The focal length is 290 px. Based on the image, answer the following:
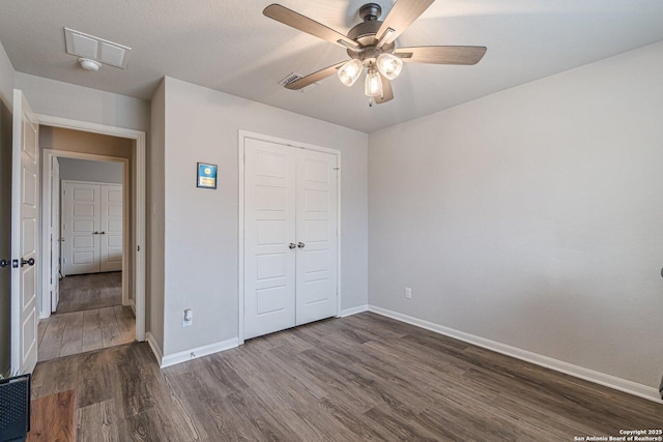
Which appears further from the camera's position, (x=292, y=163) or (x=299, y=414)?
(x=292, y=163)

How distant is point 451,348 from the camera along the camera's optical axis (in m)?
2.92

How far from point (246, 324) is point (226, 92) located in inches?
93.0

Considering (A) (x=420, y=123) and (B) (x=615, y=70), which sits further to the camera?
(A) (x=420, y=123)

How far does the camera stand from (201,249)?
276 cm

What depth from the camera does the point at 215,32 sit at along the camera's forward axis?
6.44ft

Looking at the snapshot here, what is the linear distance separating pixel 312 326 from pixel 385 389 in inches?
57.3

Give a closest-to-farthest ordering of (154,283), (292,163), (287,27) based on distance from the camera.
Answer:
(287,27), (154,283), (292,163)

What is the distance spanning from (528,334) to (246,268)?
275 centimetres

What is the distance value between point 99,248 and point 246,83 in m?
6.65

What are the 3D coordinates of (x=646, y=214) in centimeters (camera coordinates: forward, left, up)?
(211, -227, 4)

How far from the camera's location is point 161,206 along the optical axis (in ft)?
8.79

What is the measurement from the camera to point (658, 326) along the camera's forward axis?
2.06 meters

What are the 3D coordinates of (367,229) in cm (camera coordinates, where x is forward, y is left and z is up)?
(420, -51, -12)

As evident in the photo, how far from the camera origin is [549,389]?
2203mm

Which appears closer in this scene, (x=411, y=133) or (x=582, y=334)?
(x=582, y=334)

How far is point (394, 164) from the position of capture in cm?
383

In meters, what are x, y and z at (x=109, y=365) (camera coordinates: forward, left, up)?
(2.54, 1.92, -1.25)

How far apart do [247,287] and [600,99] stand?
3493 millimetres

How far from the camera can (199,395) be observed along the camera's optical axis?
213 cm

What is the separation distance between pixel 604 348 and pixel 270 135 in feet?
11.5

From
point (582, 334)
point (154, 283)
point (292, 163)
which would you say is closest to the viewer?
point (582, 334)

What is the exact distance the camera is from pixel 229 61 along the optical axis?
232 cm
